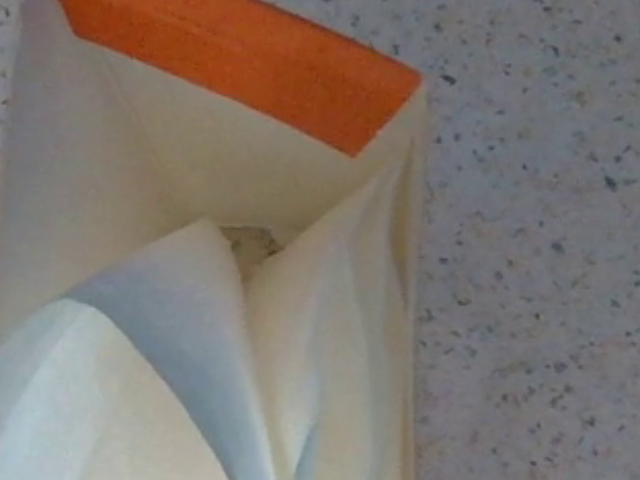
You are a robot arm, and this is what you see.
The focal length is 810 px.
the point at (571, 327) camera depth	0.239 m
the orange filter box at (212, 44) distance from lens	0.103 m
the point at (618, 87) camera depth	0.259 m
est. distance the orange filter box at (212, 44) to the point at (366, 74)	0.020 m
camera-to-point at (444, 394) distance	0.228 m
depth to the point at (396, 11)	0.252 m
